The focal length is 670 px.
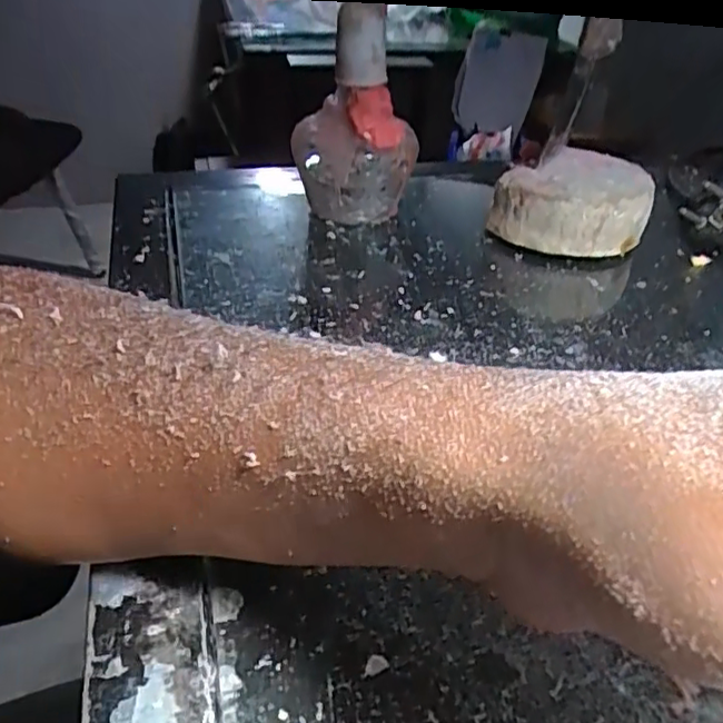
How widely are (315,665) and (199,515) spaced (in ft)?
0.183

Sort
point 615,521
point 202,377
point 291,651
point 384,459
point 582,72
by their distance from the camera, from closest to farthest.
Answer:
point 615,521 < point 384,459 < point 202,377 < point 291,651 < point 582,72

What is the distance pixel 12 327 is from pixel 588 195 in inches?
11.27

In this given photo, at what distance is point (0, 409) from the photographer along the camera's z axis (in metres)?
0.183

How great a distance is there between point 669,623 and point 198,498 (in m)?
0.106

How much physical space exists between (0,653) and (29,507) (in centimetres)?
91.2

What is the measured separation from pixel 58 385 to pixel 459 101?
75.3 cm

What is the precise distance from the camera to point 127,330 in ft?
0.611

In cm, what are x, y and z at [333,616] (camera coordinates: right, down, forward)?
(-0.8, 7.4, 19.6)

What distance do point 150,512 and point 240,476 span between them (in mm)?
33

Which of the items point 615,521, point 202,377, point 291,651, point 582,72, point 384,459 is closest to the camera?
point 615,521

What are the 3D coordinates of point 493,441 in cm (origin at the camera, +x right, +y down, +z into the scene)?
(2.5, 1.5, 12.9)

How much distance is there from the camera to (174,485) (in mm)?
165

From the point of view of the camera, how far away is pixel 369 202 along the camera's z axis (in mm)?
393

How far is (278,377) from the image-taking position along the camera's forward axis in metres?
0.157

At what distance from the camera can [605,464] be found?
11.6cm

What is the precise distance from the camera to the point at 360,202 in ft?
1.289

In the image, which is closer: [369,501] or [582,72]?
[369,501]

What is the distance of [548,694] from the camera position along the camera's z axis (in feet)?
0.592

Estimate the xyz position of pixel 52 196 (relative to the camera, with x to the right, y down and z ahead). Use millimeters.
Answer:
(-892, -477, 1940)

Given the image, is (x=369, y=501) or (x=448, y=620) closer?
(x=369, y=501)

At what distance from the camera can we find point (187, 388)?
6.49 inches

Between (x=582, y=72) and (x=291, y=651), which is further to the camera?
(x=582, y=72)
